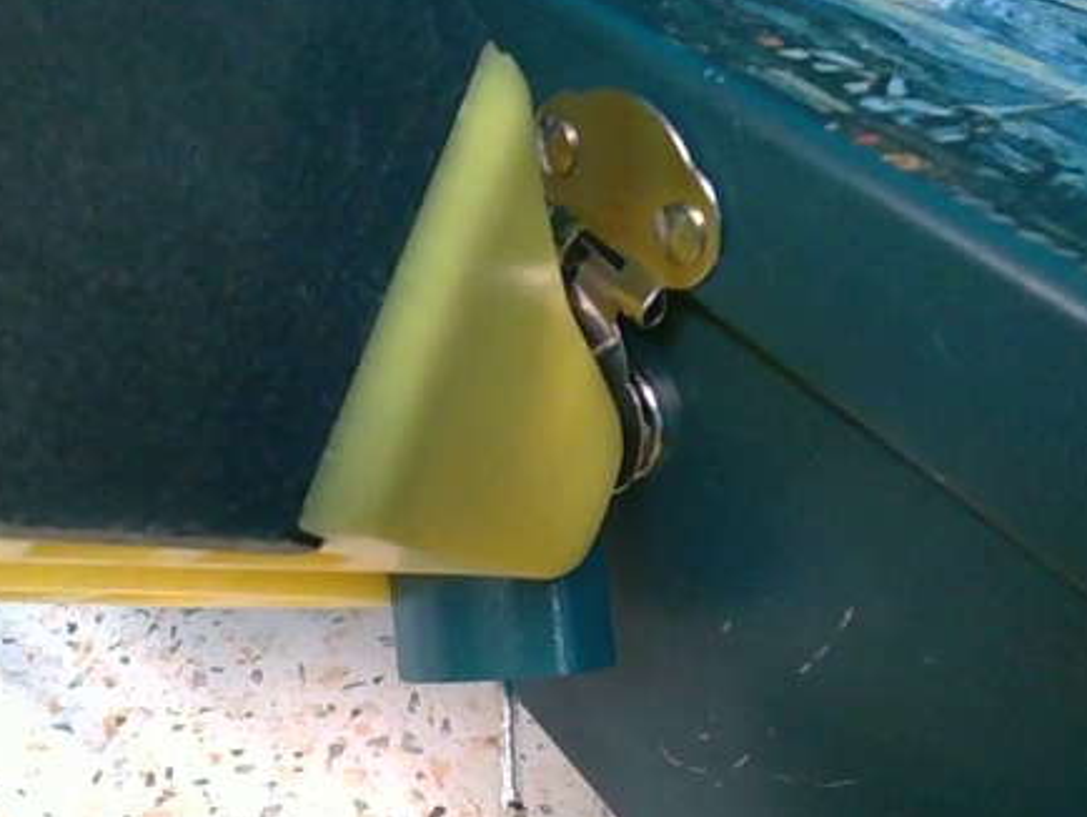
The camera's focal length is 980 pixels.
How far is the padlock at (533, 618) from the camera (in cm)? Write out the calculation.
Physical span ≈ 2.0 cm
Edge pixels: (398, 641), (610, 605)
Apparent span = √((610 − 398)² + (641 − 605)²) = 215 px
Depth = focal length × physical span / apparent span = 980 × 2.0 / 215 = 9.1 cm
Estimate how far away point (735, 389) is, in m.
0.09
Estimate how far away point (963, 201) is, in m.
0.07
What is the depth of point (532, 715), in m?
0.16
